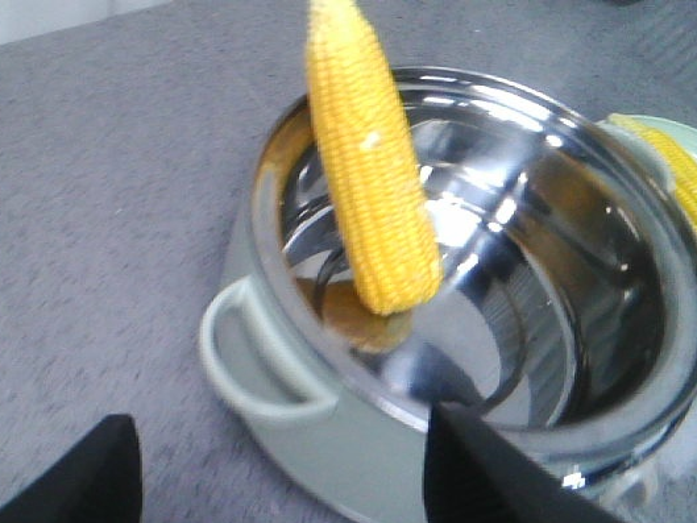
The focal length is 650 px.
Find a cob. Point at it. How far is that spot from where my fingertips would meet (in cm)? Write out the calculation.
Where the fingertips would meet: at (283, 448), depth ≈ 12.0 cm
Cob: at (362, 132), depth ≈ 33.0 cm
Forward = object depth - fingertip depth = 33.0 - 12.0 = 21.0 cm
Right of the fingertips ≈ 4.1 cm
Down from the fingertips ≈ -10.9 cm
Distance = √(forward² + right² + down²) = √(21.0² + 4.1² + (-10.9)²) = 24.0 cm
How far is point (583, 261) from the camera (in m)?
0.39
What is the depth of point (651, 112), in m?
0.62
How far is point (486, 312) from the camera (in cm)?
42.2
